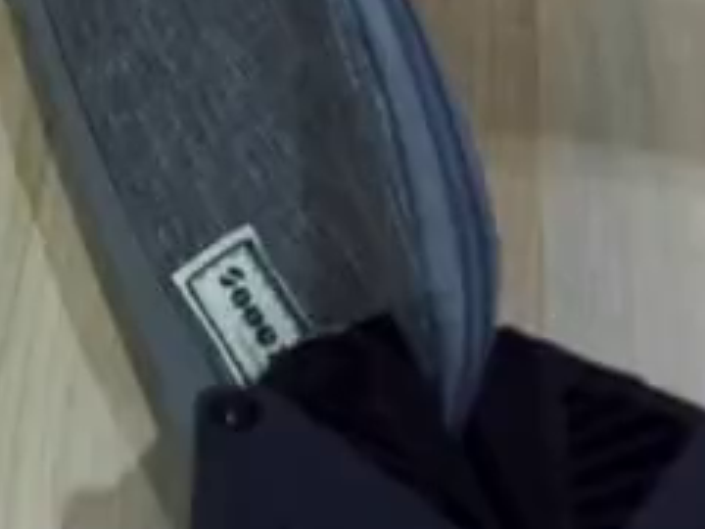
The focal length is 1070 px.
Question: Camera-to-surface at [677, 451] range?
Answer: 13.4 centimetres.

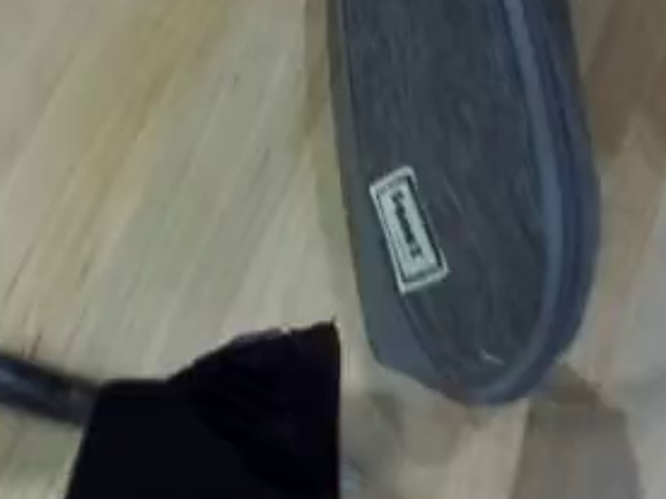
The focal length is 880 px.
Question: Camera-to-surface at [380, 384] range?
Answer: 31.1 centimetres.

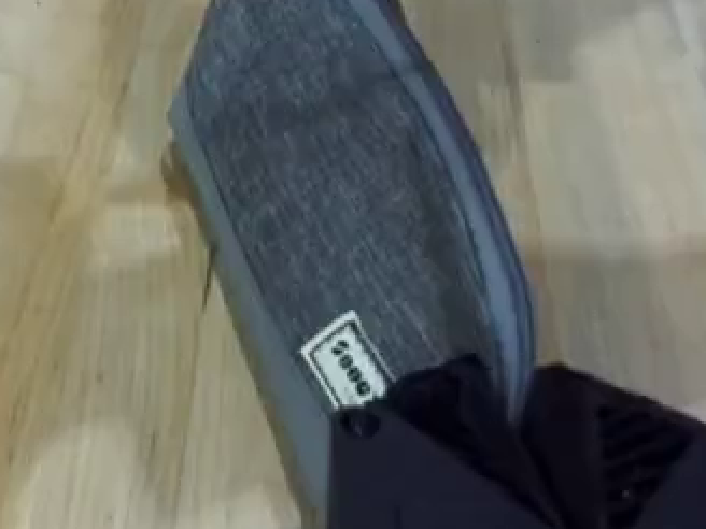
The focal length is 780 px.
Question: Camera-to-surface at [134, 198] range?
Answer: 32.2 centimetres.

